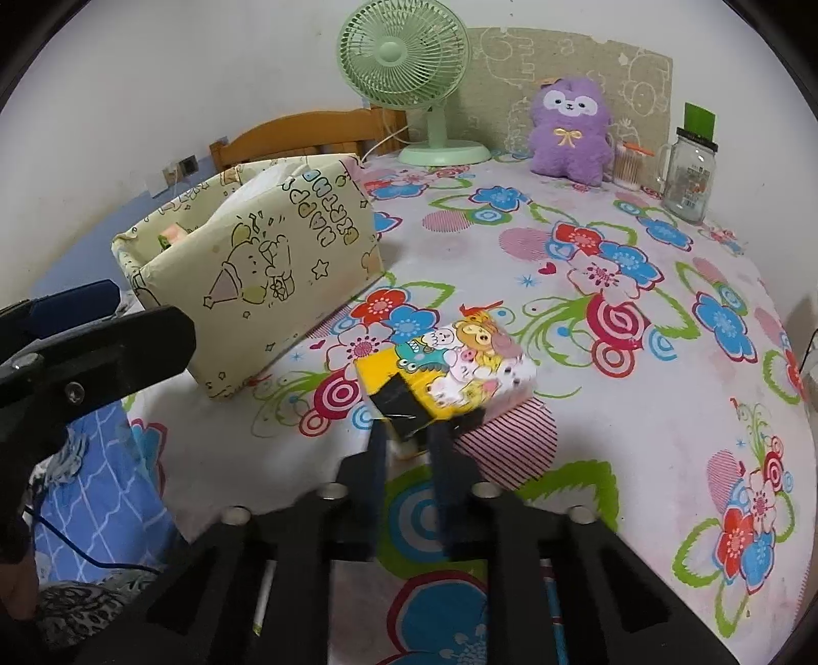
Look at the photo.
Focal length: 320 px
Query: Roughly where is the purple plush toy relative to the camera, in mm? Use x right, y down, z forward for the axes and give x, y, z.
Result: (253, -370, 334)
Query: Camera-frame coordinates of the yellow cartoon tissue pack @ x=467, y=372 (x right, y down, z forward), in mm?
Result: (27, 10, 137)
